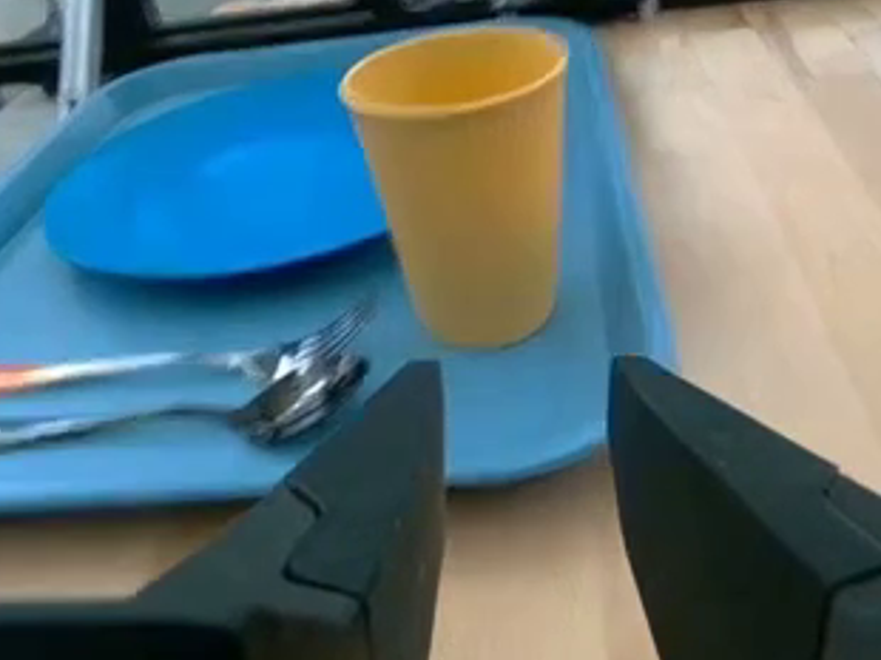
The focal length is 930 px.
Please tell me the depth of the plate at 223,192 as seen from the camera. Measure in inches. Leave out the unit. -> 20.8
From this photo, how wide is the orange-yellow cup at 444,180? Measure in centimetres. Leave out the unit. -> 6.7
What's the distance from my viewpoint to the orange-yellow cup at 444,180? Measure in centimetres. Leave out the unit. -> 31.6
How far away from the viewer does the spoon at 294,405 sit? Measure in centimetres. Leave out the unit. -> 32.4
